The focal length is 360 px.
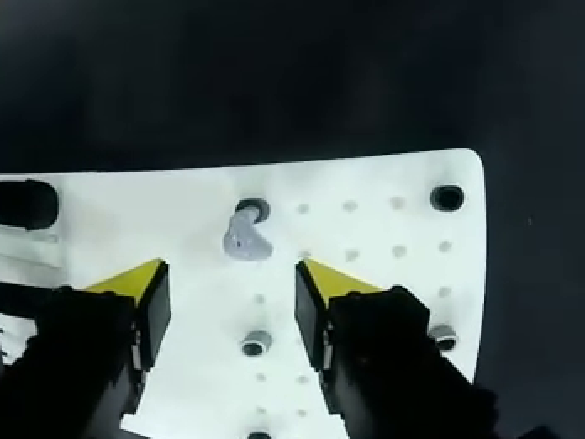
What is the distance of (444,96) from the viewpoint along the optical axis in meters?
0.140

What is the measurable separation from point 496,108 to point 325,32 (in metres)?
0.088

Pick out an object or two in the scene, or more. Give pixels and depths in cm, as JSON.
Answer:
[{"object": "loose lavender earbud", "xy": [244, 234], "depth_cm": 12.4}]

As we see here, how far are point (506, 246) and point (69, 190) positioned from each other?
0.732ft

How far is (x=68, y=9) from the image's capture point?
0.176 metres

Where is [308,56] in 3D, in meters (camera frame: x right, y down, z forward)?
(0.009, -0.073, 0.150)

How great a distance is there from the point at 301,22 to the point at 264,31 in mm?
19

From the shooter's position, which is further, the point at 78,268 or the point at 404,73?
the point at 78,268

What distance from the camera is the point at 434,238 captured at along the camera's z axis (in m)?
0.141

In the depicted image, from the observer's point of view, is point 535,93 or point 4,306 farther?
point 4,306

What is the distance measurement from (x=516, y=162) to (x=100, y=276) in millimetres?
211

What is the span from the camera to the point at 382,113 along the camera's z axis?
146 mm

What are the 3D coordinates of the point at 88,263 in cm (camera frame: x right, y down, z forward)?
(-10.8, 2.9, 17.1)

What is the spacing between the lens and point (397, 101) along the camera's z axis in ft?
0.473

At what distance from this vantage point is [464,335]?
141mm

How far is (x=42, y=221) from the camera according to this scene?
159mm

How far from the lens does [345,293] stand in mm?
94

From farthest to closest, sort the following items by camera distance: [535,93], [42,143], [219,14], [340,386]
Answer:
1. [42,143]
2. [219,14]
3. [535,93]
4. [340,386]
